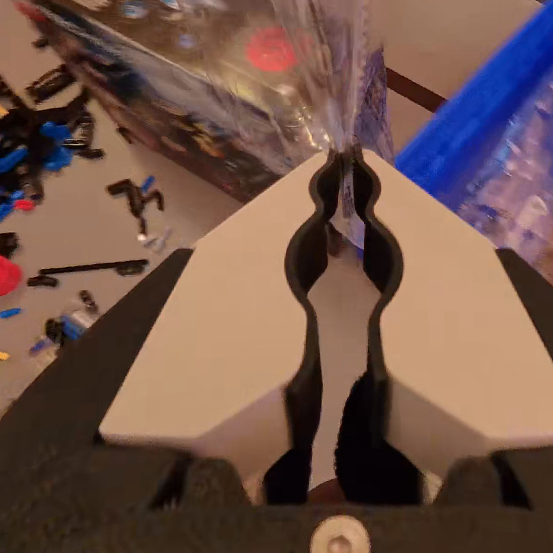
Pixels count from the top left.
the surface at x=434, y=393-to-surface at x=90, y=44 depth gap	26 cm
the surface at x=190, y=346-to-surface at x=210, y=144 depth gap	27 cm
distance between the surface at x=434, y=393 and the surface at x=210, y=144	31 cm
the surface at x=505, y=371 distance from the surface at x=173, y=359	5 cm
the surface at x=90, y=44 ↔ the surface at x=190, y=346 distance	32 cm
